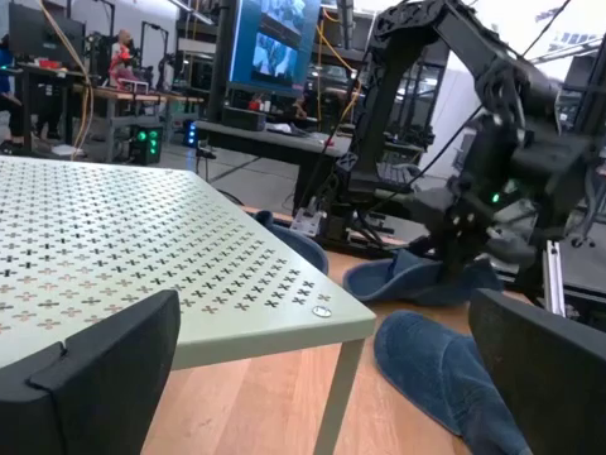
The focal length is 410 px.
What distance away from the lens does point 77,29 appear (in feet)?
14.290

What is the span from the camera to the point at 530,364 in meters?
0.085

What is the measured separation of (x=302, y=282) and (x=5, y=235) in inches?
6.37

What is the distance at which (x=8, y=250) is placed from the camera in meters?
0.194

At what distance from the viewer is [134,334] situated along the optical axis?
8.0cm

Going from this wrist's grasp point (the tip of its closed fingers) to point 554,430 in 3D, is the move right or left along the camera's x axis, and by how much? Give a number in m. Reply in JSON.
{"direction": "right", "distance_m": 0.043}

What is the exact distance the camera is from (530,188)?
0.463 metres

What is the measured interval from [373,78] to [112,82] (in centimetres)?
504.2

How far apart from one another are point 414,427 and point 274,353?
24.5 centimetres

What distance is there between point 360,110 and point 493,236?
0.330 metres

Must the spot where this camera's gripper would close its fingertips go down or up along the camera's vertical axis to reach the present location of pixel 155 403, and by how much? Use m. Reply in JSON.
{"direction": "down", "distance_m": 0.020}

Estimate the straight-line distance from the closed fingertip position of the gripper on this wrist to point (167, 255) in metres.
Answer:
0.145

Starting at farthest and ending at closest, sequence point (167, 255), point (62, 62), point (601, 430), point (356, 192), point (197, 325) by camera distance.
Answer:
point (62, 62) > point (356, 192) > point (167, 255) > point (197, 325) > point (601, 430)

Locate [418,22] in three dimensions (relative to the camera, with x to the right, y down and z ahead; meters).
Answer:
(0.163, -0.291, 0.588)

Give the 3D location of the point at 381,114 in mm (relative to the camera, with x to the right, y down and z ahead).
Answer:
(132, -190, 696)

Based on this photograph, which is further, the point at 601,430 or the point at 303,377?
the point at 303,377

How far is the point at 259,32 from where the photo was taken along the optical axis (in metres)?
1.235

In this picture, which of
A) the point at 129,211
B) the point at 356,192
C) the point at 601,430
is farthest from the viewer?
the point at 356,192

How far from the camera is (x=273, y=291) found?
0.213m

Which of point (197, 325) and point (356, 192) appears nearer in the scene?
point (197, 325)

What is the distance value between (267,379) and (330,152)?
82.0 cm

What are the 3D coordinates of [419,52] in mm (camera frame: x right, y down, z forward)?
(186, -279, 662)

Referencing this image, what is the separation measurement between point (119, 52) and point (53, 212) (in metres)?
5.331

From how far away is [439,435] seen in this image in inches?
14.16

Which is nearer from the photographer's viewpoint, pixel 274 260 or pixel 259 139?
pixel 274 260

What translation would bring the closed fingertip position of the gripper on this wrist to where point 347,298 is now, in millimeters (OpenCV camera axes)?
(19, 19, 114)

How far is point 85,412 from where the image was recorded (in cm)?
6.4
